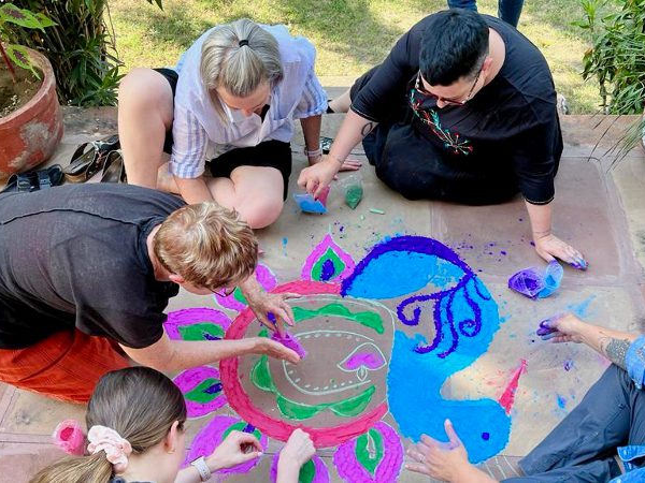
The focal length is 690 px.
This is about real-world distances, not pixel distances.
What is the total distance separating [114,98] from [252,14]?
1.53 m

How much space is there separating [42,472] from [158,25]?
4.05 m

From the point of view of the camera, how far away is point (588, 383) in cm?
234

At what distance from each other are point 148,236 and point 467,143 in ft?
4.54

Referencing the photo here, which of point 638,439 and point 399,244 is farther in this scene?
point 399,244

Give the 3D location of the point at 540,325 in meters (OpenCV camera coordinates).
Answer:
(0.79, 0.31, 2.48)

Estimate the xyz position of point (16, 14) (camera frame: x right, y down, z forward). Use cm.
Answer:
(-141, -105, 320)

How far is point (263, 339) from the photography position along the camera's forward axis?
229 centimetres

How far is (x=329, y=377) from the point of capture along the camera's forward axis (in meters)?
2.43

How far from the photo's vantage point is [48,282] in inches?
74.2

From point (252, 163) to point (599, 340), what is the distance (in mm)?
1550

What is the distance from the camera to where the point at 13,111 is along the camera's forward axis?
10.3 ft

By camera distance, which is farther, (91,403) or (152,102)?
(152,102)

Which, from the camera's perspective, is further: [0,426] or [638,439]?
[0,426]

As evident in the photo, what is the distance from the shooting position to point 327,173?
2809 millimetres

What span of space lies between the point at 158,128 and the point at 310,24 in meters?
2.65

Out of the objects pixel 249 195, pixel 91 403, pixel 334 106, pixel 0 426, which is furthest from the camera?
pixel 334 106

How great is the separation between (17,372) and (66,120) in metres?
1.75

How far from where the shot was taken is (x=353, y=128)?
2861mm

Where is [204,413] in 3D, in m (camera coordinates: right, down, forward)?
(-0.40, 0.59, 2.35)

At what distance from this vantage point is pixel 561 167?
3.11m

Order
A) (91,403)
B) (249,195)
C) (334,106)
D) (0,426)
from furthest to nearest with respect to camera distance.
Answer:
(334,106), (249,195), (0,426), (91,403)

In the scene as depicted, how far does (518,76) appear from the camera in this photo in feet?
7.83
